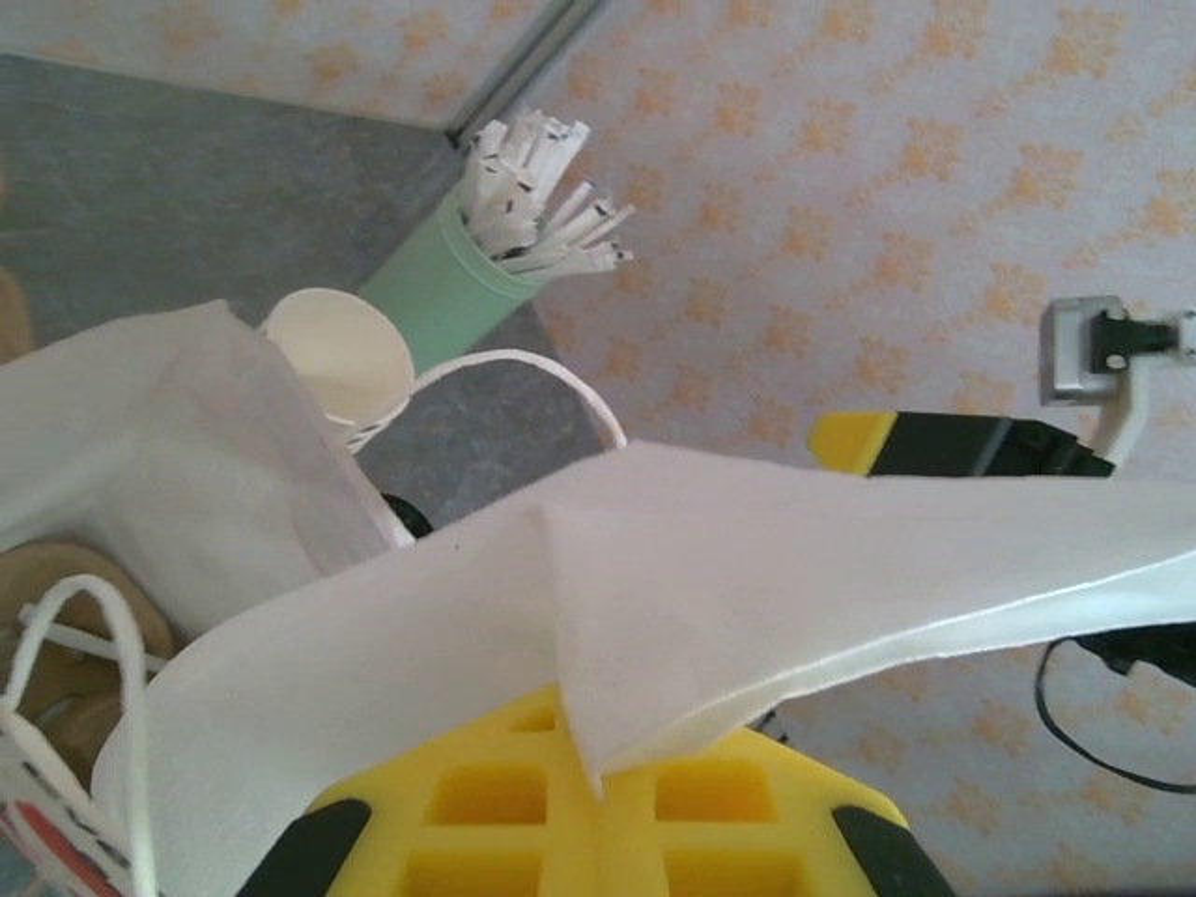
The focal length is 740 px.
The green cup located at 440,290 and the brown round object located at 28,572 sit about thirteen inches from each other.
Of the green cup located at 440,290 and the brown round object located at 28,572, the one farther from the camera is the green cup.
